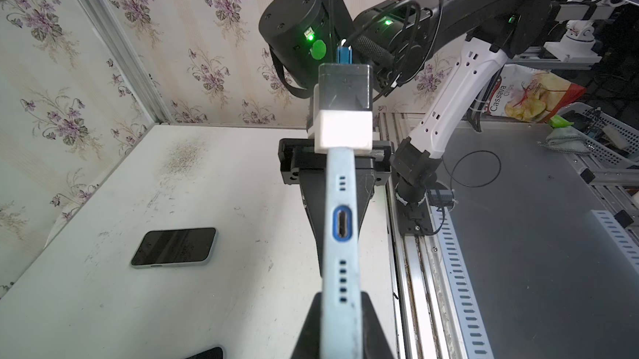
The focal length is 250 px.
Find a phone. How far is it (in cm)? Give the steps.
Location: (180, 246)
Endpoints: (137, 249), (213, 245)
Size in the image = √((213 − 137)² + (249 − 245)²) = 76 px
Real size ≈ 14.9 cm
Depth = focal length × real size ÷ size in the image = 250 × 14.9 ÷ 76 = 49.0 cm
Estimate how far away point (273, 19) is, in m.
0.201
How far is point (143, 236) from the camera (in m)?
0.509
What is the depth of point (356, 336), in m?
0.064
